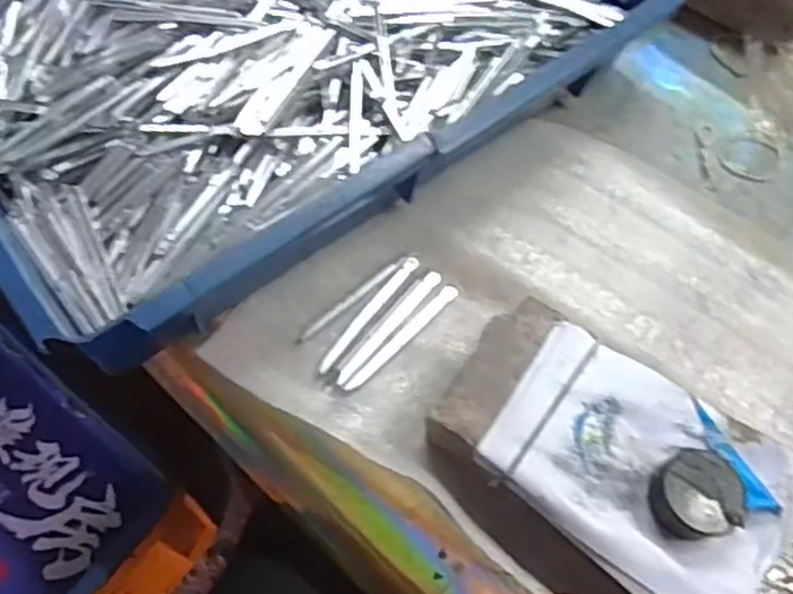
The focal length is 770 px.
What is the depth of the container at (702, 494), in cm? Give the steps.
Edge pixels: (646, 494), (745, 494)
Physical span ~ 4.7 cm
Span in the image = 745 - 646 = 99 px
Depth = focal length * physical span / span in the image = 770 * 4.7 / 99 = 36.6 cm
